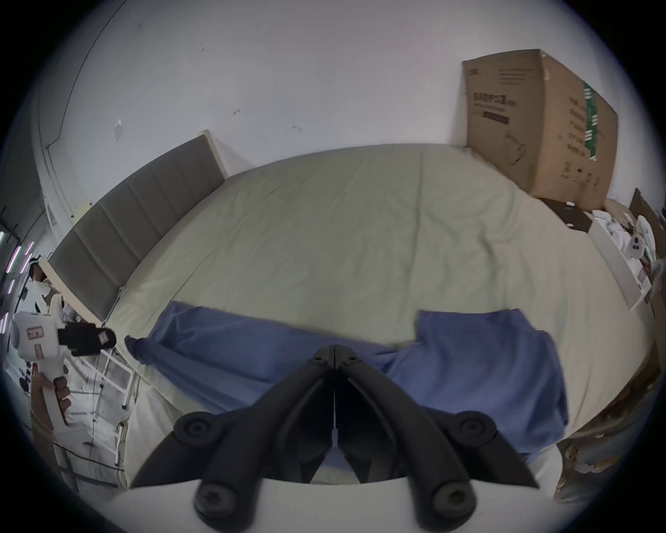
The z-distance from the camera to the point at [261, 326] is 0.267 m.
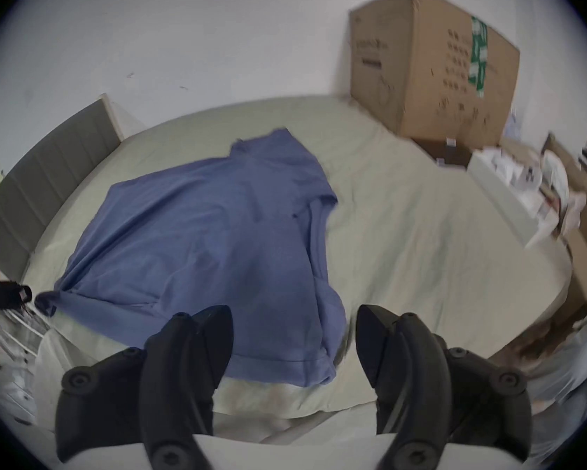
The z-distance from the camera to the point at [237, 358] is 0.193 m.
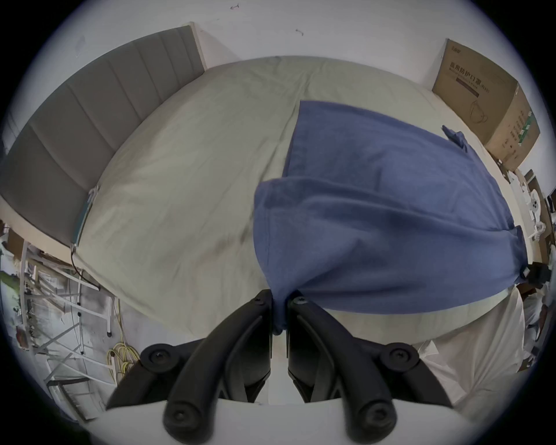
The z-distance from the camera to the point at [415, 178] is 0.183 m.
